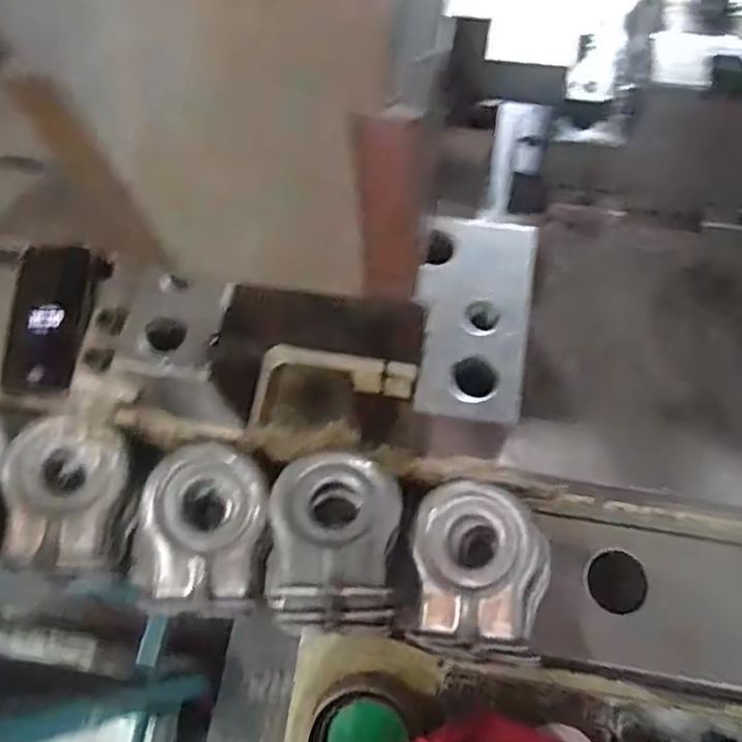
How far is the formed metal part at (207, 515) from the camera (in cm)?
52.1
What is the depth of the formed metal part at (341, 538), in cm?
48.7
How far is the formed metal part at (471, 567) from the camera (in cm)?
50.5
